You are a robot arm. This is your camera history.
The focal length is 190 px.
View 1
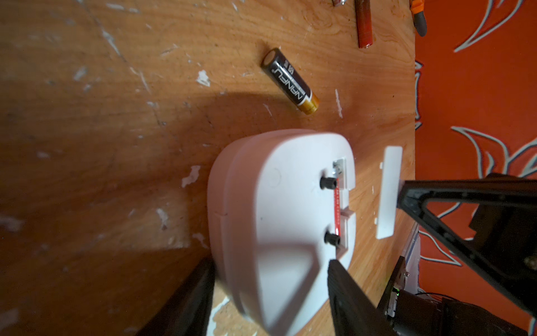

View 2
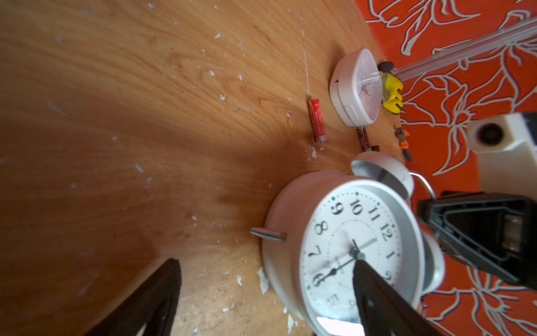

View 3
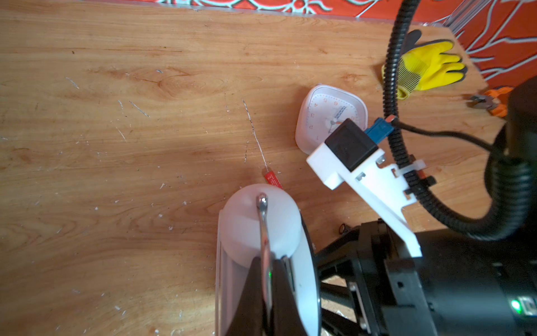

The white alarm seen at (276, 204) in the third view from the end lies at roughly 7.7cm from the camera.
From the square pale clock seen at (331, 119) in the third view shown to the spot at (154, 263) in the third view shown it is 26.2cm.
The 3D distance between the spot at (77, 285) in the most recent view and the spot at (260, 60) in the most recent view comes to 34.6cm.
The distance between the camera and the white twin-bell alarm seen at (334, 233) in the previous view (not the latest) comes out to 13.9cm.
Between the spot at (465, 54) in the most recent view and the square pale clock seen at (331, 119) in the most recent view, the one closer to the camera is the square pale clock seen at (331, 119) in the most recent view.
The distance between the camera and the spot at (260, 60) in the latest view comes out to 32.0cm.
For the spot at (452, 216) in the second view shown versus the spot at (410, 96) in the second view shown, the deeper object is the spot at (410, 96) in the second view shown.
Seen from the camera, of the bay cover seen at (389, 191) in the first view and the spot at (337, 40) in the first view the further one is the spot at (337, 40) in the first view.
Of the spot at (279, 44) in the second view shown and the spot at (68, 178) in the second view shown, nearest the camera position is the spot at (68, 178) in the second view shown.
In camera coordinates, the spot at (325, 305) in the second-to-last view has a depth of 12.9cm.
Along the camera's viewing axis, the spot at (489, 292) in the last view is 9.6cm out.
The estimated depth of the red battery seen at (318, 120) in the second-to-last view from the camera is 22.7cm.
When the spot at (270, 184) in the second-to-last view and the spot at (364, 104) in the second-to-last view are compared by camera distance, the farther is the spot at (364, 104) in the second-to-last view.
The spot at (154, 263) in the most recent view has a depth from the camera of 19.2cm.
